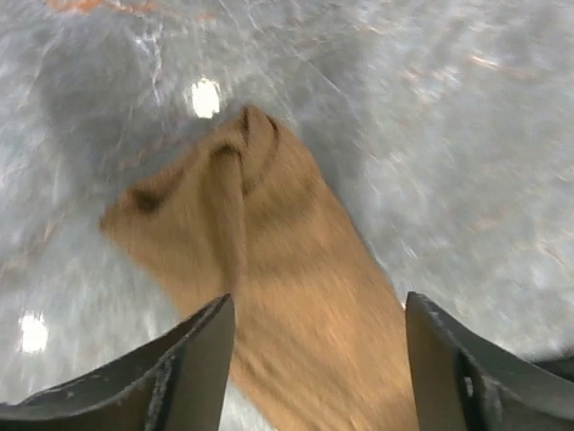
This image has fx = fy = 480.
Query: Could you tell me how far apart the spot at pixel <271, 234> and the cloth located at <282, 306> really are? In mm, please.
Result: 32 millimetres
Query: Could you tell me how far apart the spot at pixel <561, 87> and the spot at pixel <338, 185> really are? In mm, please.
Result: 143 millimetres
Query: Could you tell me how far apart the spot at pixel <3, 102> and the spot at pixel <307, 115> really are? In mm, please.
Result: 104 millimetres
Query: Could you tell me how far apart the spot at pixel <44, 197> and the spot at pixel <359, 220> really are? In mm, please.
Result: 128 millimetres
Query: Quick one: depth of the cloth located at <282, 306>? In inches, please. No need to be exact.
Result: 8 inches
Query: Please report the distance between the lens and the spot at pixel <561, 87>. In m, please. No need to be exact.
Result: 0.25 metres
